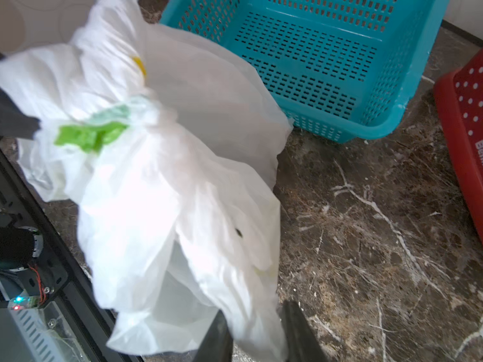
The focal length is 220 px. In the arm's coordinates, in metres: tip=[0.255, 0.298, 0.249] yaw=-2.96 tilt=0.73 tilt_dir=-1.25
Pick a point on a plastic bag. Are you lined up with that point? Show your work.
Plastic bag: pixel (179, 227)
Going straight down, the gripper lands at: (259, 313)
Error right in the image ≈ -0.023 m
Error up in the image ≈ 0.032 m
Image right, in the arm's axes = (cos(yaw), sin(yaw)) = (cos(-2.96), sin(-2.96)) = (-0.984, -0.181)
Image up, in the arm's axes = (-sin(yaw), cos(yaw)) = (0.181, -0.984)
Move = error right × image right + error up × image up = -0.023 × (-0.984, -0.181) + 0.032 × (0.181, -0.984) = (0.028, -0.027) m
Target = tip + move = (0.255, 0.298) + (0.028, -0.027) = (0.283, 0.271) m
Distance to move = √(0.028² + (-0.027)²) = 0.039 m
Lined up (within 0.02 m)? 0.039 ≥ 0.02, so no
